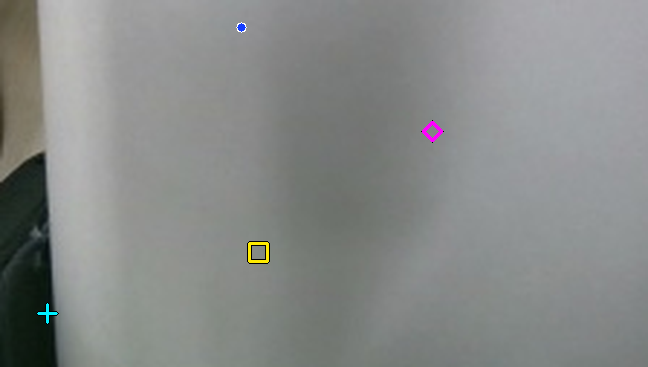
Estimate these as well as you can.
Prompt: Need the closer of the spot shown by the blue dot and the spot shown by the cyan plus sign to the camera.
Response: The spot shown by the blue dot

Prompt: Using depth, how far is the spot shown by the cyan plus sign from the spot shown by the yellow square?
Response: Roughly 3.3 centimetres

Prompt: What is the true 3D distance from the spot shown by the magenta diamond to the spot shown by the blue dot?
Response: Roughly 1.8 centimetres

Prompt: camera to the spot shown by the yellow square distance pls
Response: Roughly 5.5 centimetres

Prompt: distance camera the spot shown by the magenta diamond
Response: Roughly 5.2 centimetres

